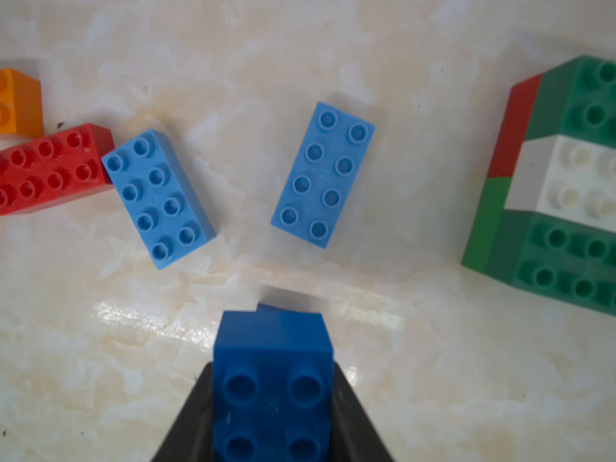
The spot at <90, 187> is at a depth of 14.6 cm.
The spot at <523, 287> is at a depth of 14.8 cm.
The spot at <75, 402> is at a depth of 17.5 cm.
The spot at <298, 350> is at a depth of 7.7 cm.
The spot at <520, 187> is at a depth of 15.5 cm.
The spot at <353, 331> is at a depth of 18.4 cm.
